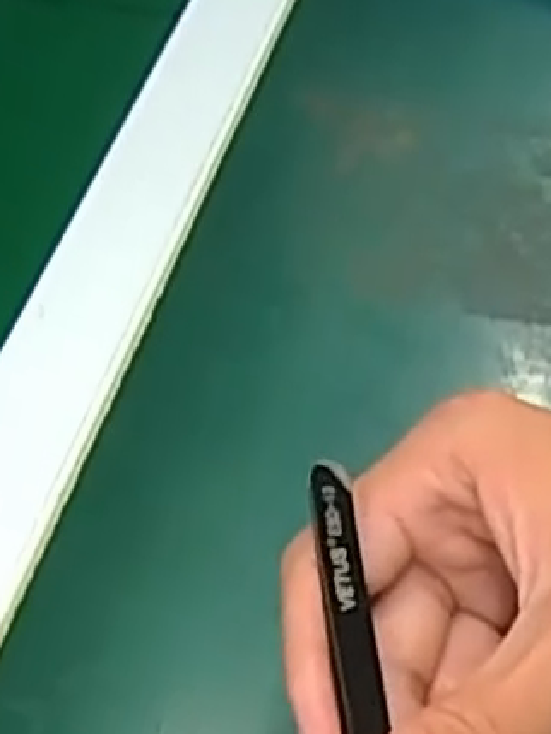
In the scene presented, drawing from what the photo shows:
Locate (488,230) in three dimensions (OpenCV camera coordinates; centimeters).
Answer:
(7.1, -4.6, 42.2)

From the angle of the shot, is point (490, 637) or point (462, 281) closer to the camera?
point (490, 637)

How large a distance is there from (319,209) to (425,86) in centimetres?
7.3

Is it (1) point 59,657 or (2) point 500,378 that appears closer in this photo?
(1) point 59,657

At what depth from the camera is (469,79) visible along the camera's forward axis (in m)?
0.466

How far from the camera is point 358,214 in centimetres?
42.9

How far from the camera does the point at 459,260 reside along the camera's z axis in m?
0.413

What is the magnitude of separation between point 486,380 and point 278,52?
0.554ft

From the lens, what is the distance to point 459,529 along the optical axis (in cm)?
27.0

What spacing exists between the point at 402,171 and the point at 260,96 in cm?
6.5

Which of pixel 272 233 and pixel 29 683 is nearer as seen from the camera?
pixel 29 683

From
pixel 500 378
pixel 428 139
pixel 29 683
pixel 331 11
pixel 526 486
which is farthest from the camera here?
pixel 331 11

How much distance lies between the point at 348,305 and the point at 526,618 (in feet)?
0.564

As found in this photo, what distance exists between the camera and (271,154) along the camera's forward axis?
0.447 meters

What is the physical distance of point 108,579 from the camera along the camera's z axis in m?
0.338

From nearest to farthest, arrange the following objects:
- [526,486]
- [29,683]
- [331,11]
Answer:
1. [526,486]
2. [29,683]
3. [331,11]

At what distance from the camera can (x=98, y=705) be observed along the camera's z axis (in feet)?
1.022

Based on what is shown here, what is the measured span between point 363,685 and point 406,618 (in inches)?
0.94

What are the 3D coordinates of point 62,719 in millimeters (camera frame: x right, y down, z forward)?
(-54, 89, 309)

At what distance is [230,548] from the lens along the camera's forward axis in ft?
1.140

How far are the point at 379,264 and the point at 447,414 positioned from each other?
0.477ft

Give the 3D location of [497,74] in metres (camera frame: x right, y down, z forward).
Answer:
(0.082, -0.108, 0.470)

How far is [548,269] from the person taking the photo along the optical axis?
1.345 ft
